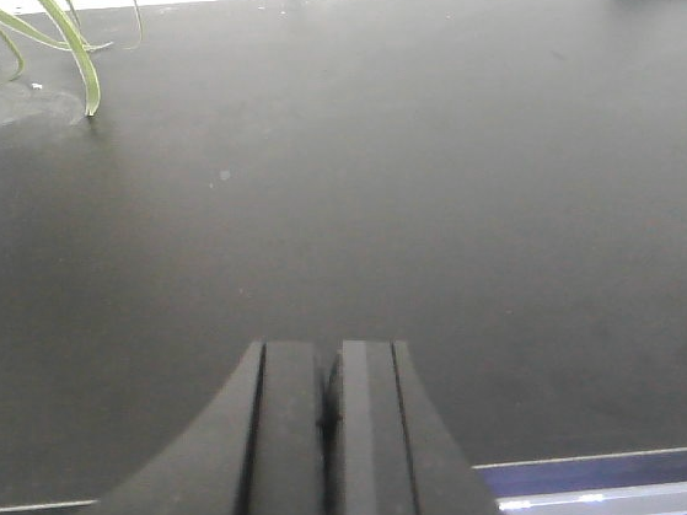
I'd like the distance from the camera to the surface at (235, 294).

From where the picture was taken, the surface at (235, 294) is about 34.0 centimetres away.

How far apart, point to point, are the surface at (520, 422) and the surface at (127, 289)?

The vector from the surface at (520, 422) to the surface at (127, 289) has a length of 22.2 centimetres.

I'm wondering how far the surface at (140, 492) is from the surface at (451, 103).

Taking depth into account, the surface at (451, 103) and the surface at (140, 492) are 49.6 centimetres apart.

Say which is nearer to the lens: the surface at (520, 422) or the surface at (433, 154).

Between the surface at (520, 422) and the surface at (433, 154), the one that comes first in depth is the surface at (520, 422).

